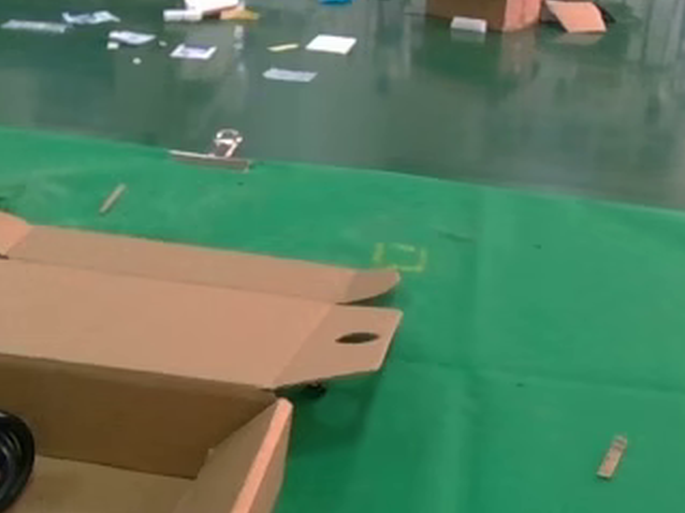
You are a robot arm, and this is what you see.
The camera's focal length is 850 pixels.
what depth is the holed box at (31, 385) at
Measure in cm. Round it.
approx. 41 cm
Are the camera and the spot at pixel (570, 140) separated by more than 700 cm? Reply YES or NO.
NO
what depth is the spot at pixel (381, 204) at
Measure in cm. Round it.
approx. 68 cm
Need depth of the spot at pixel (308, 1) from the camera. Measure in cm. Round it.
approx. 417 cm
